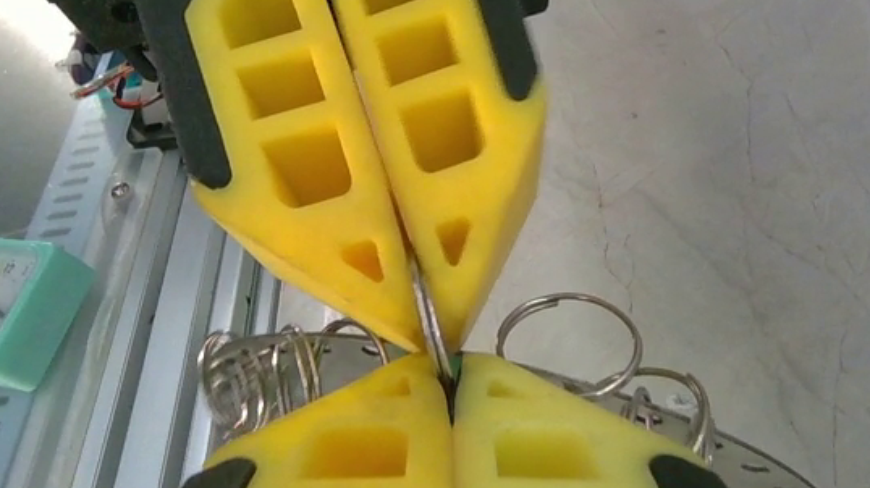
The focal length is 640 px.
[request] For the teal clock, what's the left/right correction for the gripper? I need it in cm.
[reply] left 19.7
[request] Report the distance the teal clock lies ahead of the fingertips along the gripper's heading. I need it in cm.
[reply] 15.6
